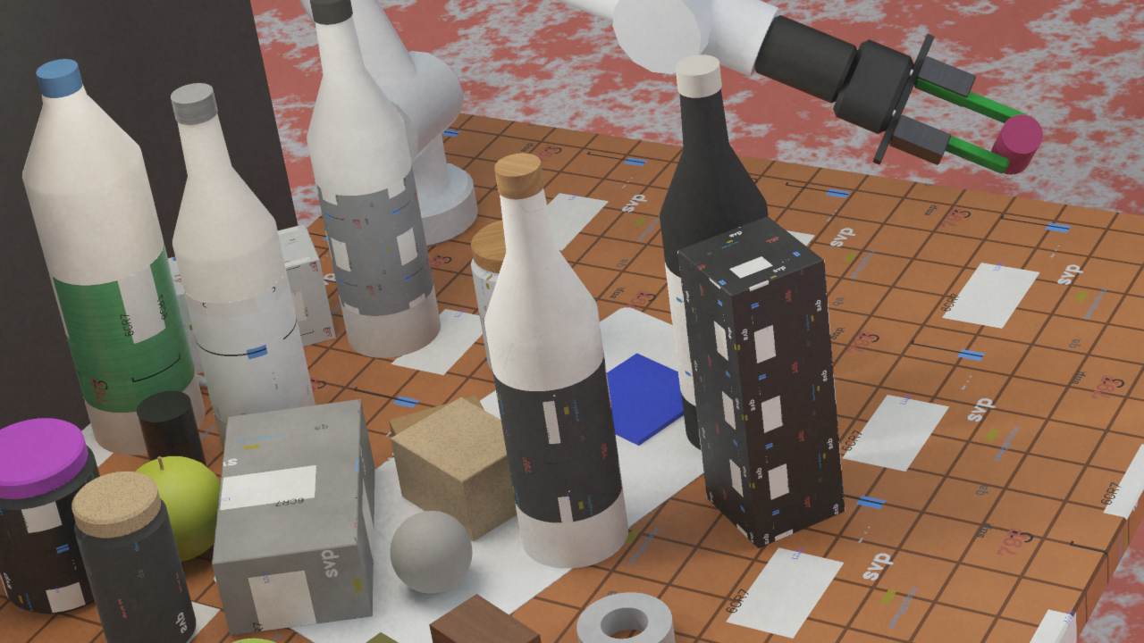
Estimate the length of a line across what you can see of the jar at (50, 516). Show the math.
Real size ≈ 13.6 cm
Opposite edges: (50, 419), (50, 613)
Apparent size = 613 - 419 = 194 px
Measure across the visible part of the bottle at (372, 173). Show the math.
Real size ≈ 7.4 cm
Opposite edges: (316, 185), (411, 166)
Apparent size = sqrt((411 - 316)^2 + (185 - 166)^2) = 97 px
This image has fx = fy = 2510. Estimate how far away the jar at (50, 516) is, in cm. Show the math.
Depth = focal length * real size / apparent size = 2510 * 13.6 / 194 = 176.0 cm
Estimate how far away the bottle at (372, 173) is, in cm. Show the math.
Depth = focal length * real size / apparent size = 2510 * 7.4 / 97 = 191.5 cm
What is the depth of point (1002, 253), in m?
2.017
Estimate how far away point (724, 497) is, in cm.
176.0
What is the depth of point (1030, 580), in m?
1.672
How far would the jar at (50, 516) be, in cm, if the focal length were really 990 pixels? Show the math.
Depth = focal length * real size / apparent size = 990 * 13.6 / 194 = 69.4 cm
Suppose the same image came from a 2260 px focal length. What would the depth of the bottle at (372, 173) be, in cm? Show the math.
Depth = focal length * real size / apparent size = 2260 * 7.4 / 97 = 172.4 cm
